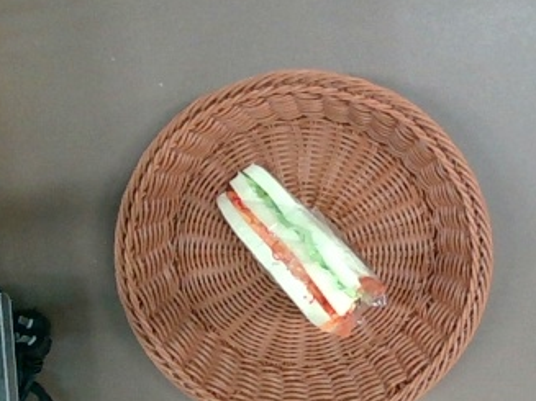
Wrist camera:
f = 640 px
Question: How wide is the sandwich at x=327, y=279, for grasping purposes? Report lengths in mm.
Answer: about 56 mm

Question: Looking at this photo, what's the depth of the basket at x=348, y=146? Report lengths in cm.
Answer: about 51.4 cm

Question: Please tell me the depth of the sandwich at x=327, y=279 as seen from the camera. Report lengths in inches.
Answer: about 16.9 in

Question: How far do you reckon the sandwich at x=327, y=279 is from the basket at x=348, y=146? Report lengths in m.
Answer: about 0.131 m

